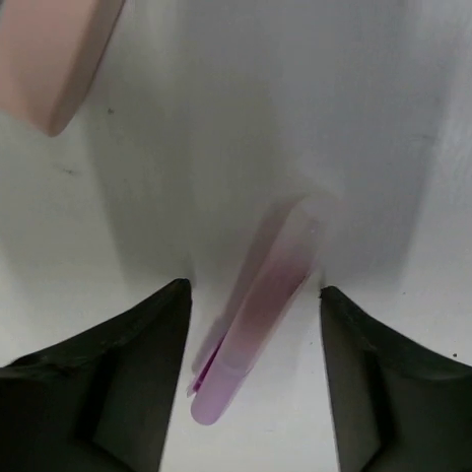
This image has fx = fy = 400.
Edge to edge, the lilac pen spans sixteen millimetres.
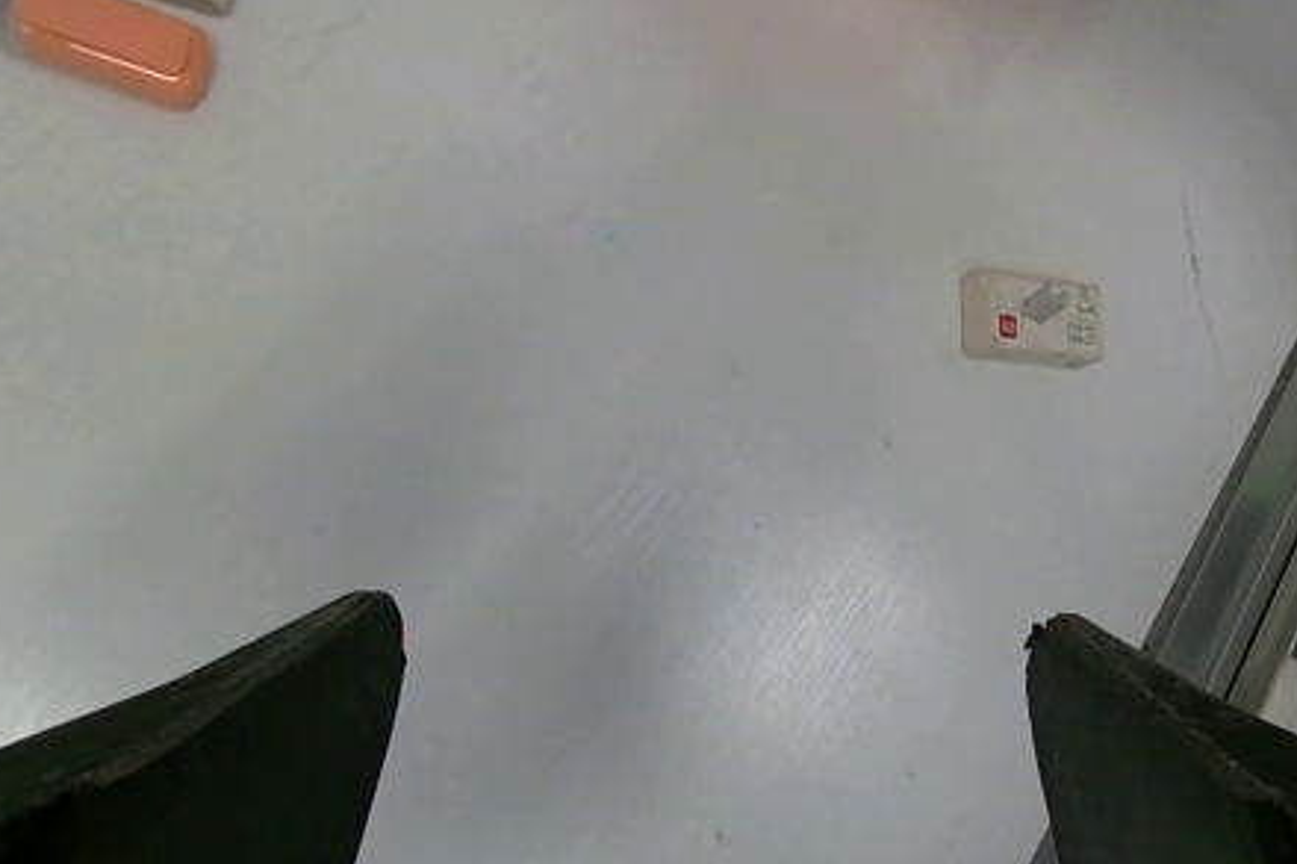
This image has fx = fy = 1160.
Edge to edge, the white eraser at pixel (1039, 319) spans thirty-two millimetres.
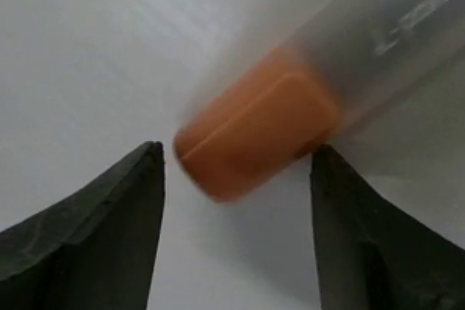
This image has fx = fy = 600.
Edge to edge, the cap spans twenty-one millimetres.
